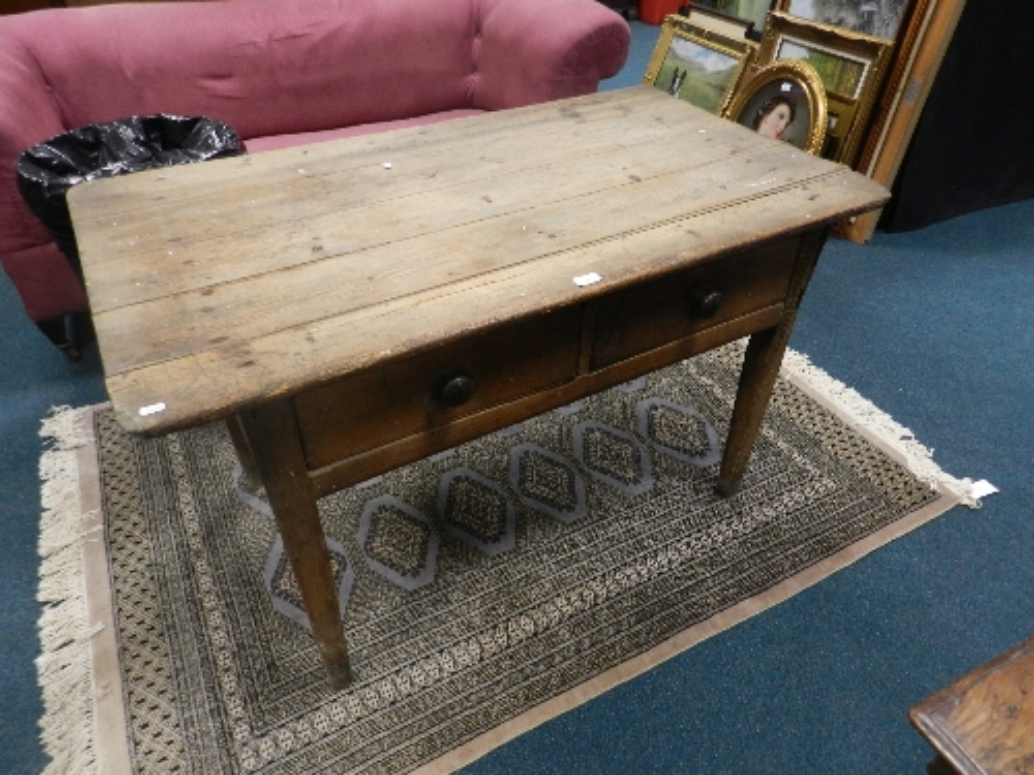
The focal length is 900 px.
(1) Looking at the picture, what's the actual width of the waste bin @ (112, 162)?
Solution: 35.5 centimeters
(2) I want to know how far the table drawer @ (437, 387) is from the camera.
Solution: 133.0 centimeters
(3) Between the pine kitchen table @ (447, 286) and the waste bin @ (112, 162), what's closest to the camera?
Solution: The pine kitchen table
